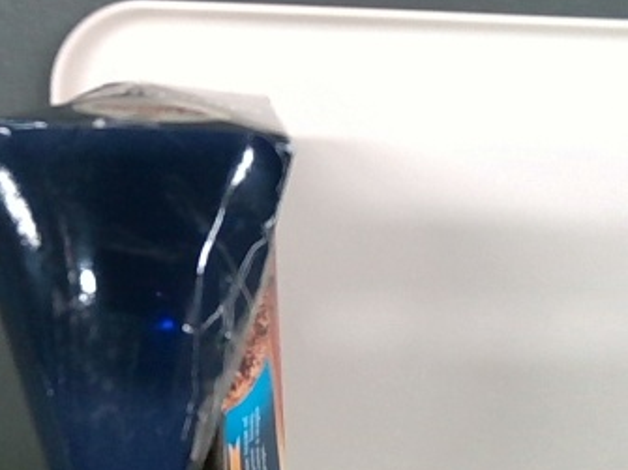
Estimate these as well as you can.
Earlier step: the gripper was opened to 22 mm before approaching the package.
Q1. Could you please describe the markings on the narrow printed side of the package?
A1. It has a bright blue patch with small pale lettering, below a brown, crumbly-looking picture.

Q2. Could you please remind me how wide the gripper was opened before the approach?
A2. 22 mm

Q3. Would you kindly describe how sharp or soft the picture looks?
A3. The picture looks rather soft and slightly blurry, with little fine detail.

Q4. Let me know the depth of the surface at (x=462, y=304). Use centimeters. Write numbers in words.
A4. Thirty centimetres.

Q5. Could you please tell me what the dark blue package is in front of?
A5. The dark blue package is in front of a white tray, covering part of its left side.

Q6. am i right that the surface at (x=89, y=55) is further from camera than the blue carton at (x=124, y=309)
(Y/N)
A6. Y.

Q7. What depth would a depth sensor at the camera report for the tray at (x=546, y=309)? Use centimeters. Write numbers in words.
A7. Thirty-one centimetres.

